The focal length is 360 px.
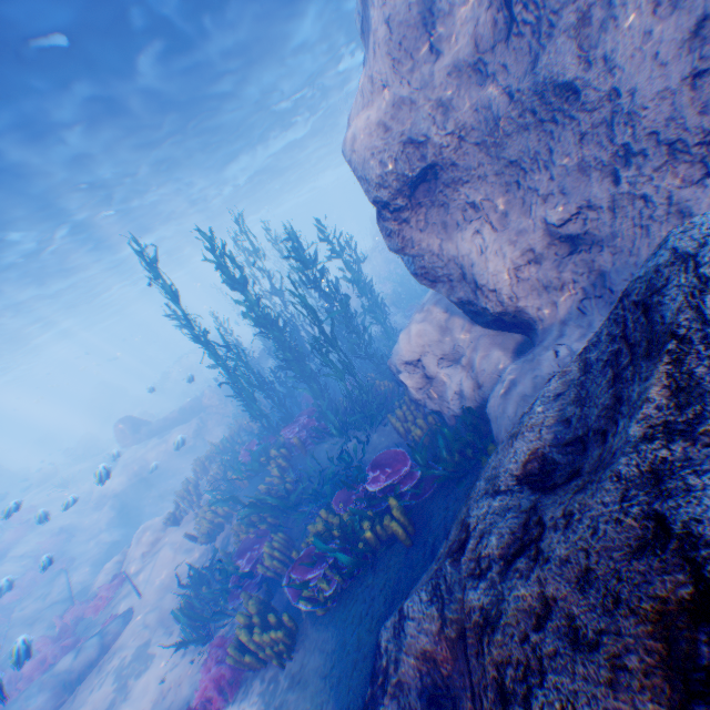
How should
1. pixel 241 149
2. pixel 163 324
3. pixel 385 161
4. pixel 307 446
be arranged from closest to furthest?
pixel 385 161
pixel 307 446
pixel 241 149
pixel 163 324

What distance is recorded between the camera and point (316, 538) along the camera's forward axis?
661 centimetres

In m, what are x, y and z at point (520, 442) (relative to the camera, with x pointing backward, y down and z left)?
(-3.79, 0.93, -1.77)

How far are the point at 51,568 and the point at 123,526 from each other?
14.6 ft

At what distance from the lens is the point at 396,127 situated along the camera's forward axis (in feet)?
21.4

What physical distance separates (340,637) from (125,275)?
3721cm

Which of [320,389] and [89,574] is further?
[89,574]

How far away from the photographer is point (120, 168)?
15.1 metres

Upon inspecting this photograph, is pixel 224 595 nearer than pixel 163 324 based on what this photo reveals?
Yes

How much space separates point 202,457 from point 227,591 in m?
7.86

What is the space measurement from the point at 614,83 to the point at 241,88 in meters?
15.3

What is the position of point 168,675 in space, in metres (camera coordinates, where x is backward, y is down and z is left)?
(-7.99, 7.20, 4.21)

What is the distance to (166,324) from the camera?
6206cm

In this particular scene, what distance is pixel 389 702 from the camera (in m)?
3.96

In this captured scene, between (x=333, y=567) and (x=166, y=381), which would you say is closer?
(x=333, y=567)

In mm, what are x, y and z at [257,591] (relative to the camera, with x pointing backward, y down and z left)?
(-8500, 5671, 2324)

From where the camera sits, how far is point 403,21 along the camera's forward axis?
20.8ft

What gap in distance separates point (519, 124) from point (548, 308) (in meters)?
2.97

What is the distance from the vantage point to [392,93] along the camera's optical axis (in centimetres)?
657

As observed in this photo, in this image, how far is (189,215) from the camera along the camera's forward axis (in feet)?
91.5

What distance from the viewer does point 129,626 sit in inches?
396

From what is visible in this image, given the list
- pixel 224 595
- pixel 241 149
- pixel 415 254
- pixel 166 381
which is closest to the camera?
pixel 415 254

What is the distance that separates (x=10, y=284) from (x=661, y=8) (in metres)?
27.0
